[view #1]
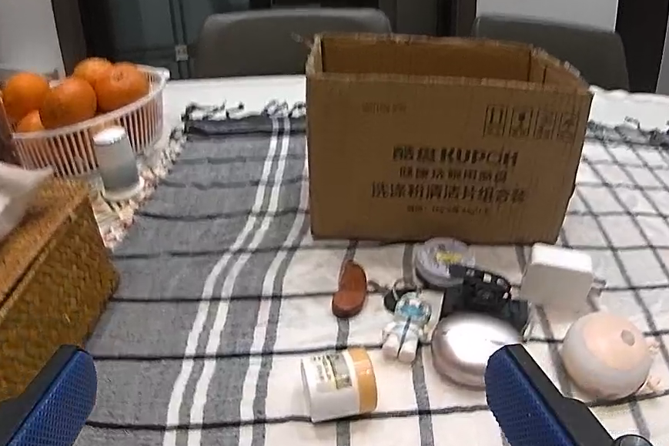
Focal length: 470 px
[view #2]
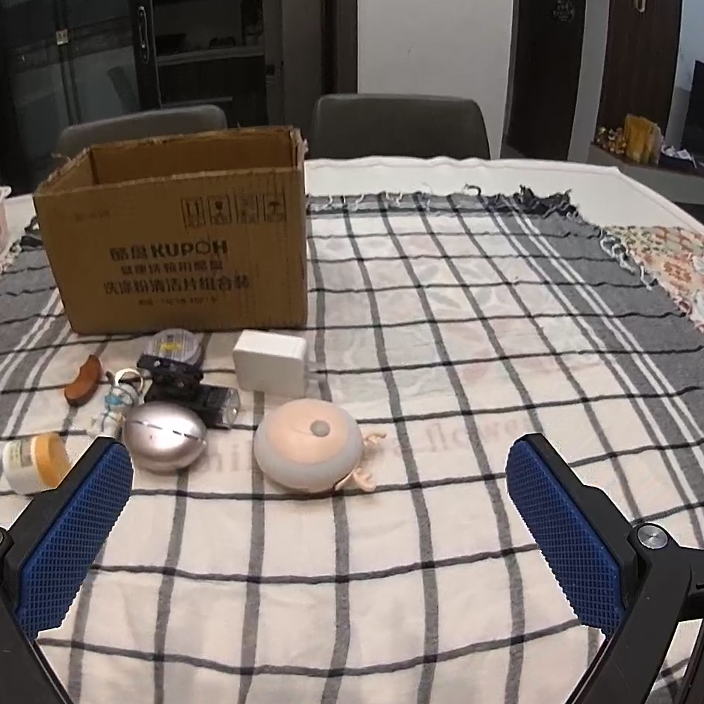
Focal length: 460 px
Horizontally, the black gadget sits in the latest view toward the left.
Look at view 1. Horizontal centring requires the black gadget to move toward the left.
